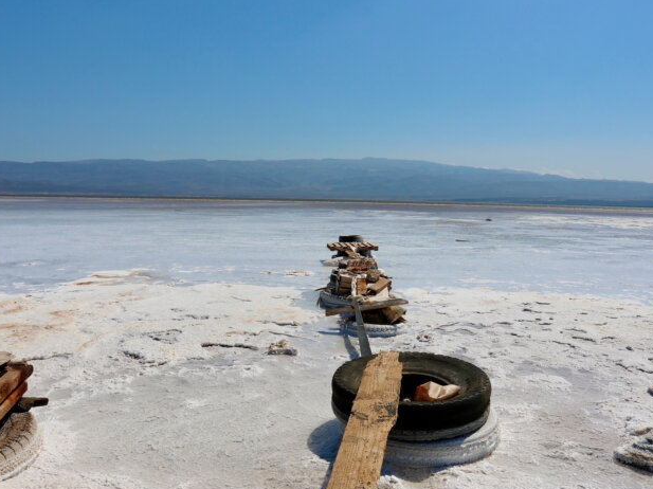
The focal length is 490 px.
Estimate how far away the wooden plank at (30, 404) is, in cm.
399.2
